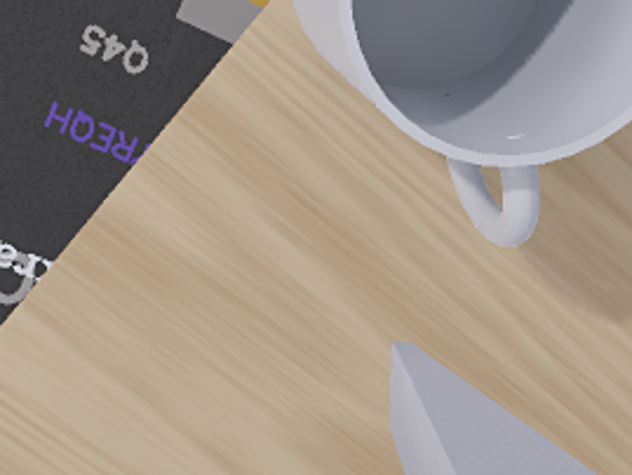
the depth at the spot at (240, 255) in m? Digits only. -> 0.382
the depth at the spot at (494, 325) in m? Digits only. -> 0.404
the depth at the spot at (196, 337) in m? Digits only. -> 0.389
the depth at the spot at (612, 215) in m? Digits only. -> 0.397
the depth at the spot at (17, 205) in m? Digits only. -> 0.365
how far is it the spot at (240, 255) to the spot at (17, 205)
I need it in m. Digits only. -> 0.084
